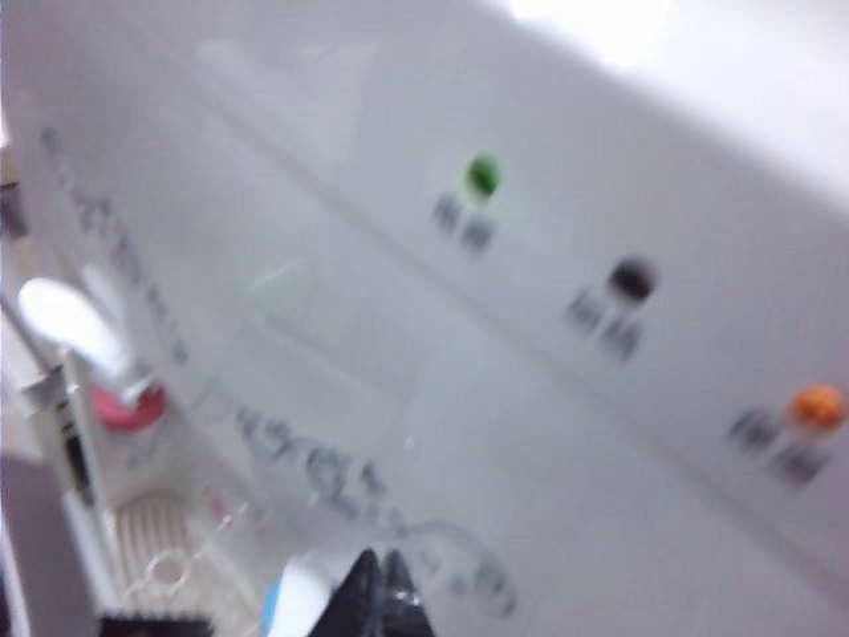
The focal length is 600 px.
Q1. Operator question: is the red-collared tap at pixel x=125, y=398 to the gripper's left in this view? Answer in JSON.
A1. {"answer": true}

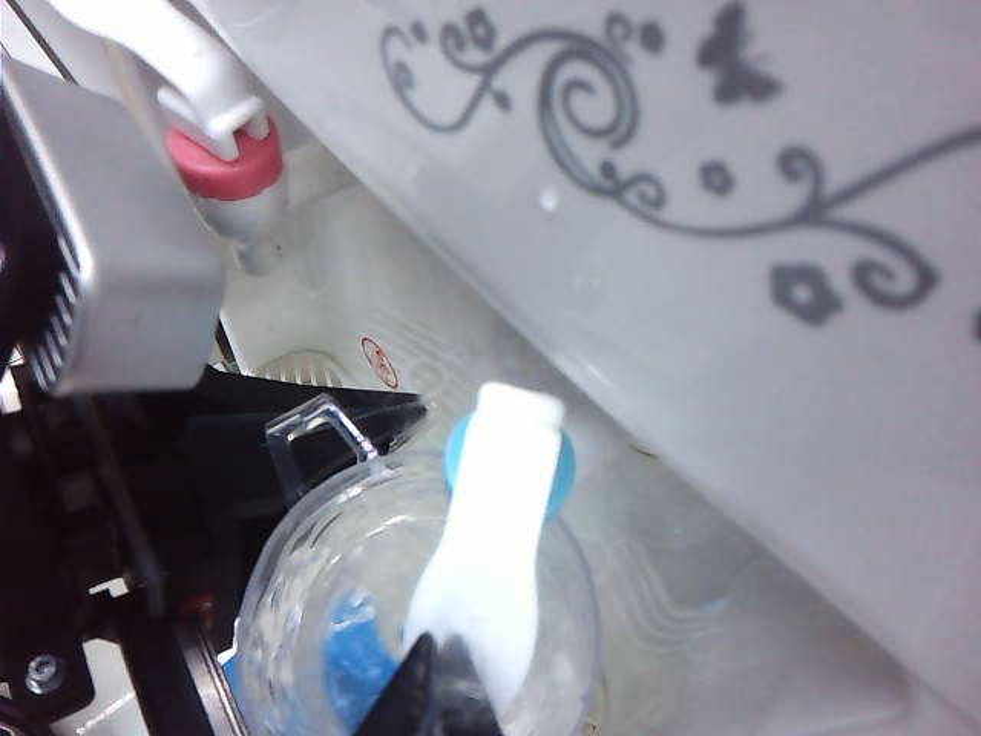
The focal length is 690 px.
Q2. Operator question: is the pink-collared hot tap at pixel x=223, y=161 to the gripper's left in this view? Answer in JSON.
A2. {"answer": true}

